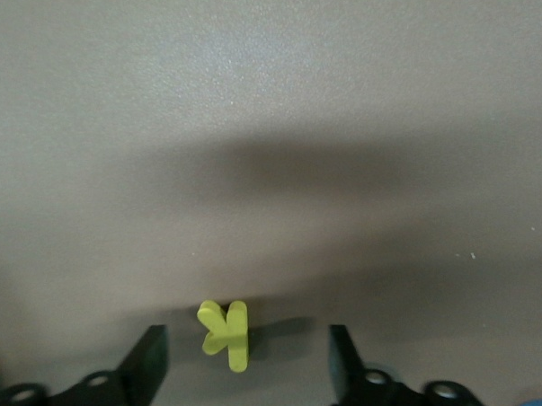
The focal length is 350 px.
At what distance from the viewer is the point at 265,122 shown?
0.143 metres

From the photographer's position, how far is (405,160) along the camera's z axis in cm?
14.5

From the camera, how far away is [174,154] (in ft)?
0.484

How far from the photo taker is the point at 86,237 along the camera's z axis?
15.7 centimetres

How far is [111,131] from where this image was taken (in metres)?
0.146

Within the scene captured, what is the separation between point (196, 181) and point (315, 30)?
7.8cm

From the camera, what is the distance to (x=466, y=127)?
0.141 m

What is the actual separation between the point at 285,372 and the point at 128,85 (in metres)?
0.150

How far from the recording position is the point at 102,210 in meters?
0.154

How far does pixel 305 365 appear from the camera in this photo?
169 millimetres

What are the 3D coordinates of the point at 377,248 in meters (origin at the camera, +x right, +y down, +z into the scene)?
(0.047, 0.020, 0.154)

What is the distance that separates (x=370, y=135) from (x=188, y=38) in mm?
83

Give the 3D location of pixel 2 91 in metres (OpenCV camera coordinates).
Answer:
(-0.112, -0.047, 0.144)

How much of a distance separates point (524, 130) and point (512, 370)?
11.4 cm

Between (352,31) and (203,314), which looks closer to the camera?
(352,31)

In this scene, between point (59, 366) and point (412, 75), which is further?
point (59, 366)

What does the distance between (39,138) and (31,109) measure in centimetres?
1.2

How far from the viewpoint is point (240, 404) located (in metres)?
0.176

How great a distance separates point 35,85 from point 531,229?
0.718 feet

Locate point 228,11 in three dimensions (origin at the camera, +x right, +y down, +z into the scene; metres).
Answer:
(-0.016, -0.074, 0.134)
